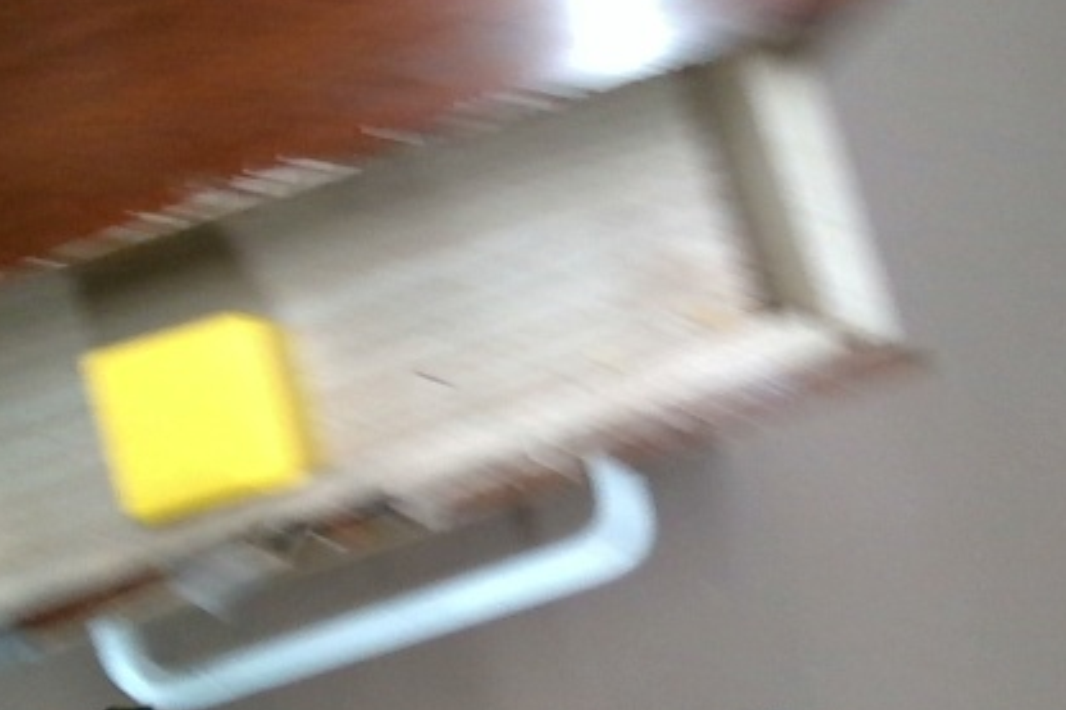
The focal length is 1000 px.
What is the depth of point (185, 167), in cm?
23.4
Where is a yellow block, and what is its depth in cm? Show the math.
Position in the image: (198, 416)
Opposite edges: (103, 444), (300, 388)
Size in the image = √((300 - 103)² + (444 - 388)²) = 205 px
True size ≈ 5.9 cm
Distance = focal length × true size / size in the image = 1000 × 5.9 / 205 = 28.8 cm
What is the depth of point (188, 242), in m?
0.32
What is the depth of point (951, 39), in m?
0.46
